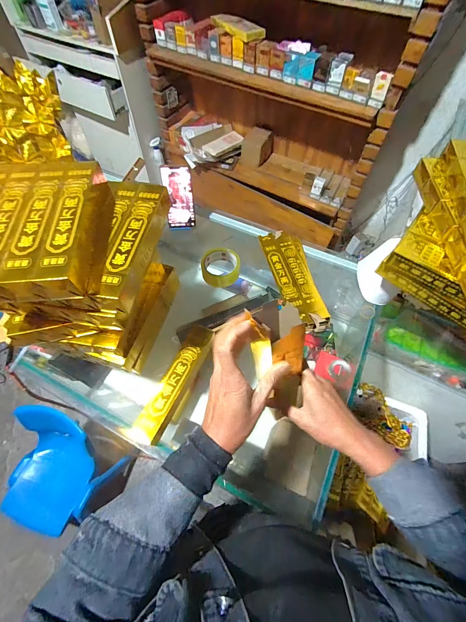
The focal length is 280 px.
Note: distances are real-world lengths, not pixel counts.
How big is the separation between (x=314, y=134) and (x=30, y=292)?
1758 mm

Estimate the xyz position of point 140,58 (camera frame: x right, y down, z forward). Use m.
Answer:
(-0.451, -1.228, 1.362)

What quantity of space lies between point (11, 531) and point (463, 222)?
183.8cm

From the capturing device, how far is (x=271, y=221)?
1639 mm

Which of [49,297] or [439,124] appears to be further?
[439,124]

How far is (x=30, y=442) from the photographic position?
1.437 meters

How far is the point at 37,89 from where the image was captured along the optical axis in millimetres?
668

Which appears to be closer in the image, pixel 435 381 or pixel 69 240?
pixel 69 240

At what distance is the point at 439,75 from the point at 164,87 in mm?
1252

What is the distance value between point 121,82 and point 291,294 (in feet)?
4.906

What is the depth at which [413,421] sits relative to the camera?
888 mm

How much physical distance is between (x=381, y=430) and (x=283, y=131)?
61.92 inches

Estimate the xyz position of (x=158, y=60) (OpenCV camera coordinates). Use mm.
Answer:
(-355, -1201, 1341)

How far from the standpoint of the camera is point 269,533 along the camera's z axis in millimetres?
350

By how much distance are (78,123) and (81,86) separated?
0.369 meters

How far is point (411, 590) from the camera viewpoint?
243 millimetres

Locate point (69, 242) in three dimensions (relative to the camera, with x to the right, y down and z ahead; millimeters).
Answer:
(-206, -87, 353)

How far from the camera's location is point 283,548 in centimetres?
32.3

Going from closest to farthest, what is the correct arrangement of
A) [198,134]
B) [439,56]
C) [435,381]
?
[435,381]
[439,56]
[198,134]

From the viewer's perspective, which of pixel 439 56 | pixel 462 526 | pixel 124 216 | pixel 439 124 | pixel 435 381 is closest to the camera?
pixel 462 526

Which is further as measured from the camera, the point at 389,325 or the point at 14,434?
the point at 14,434

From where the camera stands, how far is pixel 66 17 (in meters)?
1.364

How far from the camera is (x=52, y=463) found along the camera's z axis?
112.7 centimetres
